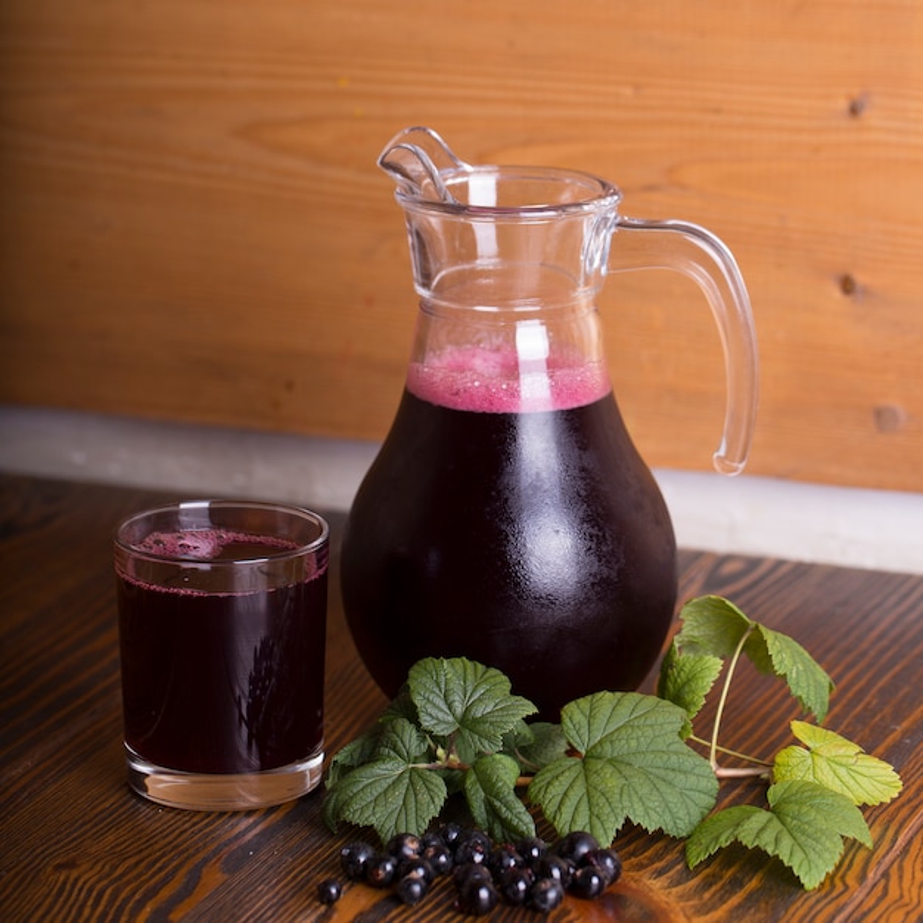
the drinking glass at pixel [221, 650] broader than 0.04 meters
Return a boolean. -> true
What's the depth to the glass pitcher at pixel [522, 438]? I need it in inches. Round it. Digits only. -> 32
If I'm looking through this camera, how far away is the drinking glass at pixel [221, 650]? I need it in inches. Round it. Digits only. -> 31
